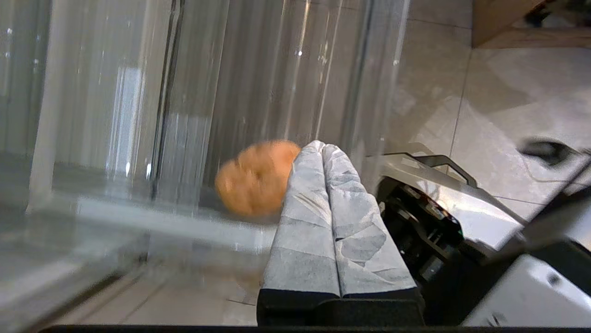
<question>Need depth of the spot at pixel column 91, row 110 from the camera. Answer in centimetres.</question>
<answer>35.9 centimetres</answer>
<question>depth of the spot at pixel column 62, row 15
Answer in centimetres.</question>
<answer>31.7 centimetres</answer>
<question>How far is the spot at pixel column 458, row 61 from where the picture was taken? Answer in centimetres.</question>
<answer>116.4 centimetres</answer>
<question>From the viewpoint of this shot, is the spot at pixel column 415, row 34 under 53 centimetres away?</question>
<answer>No</answer>
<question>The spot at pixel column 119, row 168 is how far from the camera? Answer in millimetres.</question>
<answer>384 millimetres</answer>
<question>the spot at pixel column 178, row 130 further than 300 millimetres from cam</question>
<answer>Yes</answer>
